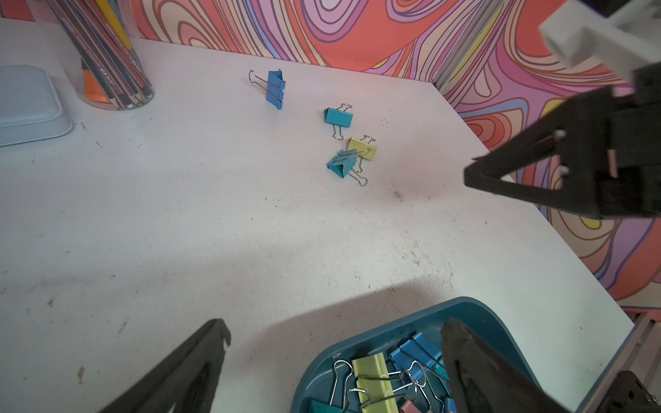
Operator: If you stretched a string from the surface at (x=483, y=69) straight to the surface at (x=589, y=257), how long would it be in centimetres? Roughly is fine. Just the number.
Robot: 53
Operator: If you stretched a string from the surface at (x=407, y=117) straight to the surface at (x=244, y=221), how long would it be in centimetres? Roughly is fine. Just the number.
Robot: 46
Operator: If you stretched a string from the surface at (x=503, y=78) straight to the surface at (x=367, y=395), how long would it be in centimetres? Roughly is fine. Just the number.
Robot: 78
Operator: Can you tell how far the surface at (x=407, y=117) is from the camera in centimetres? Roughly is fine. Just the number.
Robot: 57
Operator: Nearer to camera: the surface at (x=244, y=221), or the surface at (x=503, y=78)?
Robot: surface at (x=244, y=221)
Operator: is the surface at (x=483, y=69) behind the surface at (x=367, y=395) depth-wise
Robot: yes
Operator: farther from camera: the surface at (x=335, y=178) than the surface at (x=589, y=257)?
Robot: no
